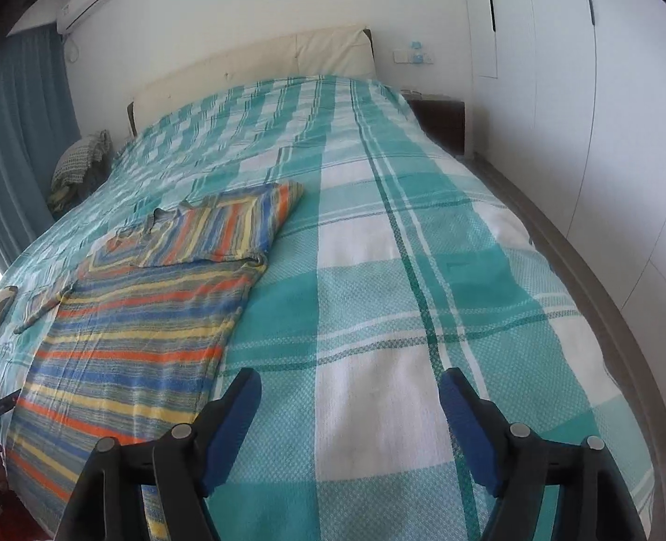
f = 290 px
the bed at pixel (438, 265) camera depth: 23.5 centimeters.
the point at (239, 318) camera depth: 23.4 centimeters.
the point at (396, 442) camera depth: 13.4 centimeters.
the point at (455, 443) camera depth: 12.4 centimeters.
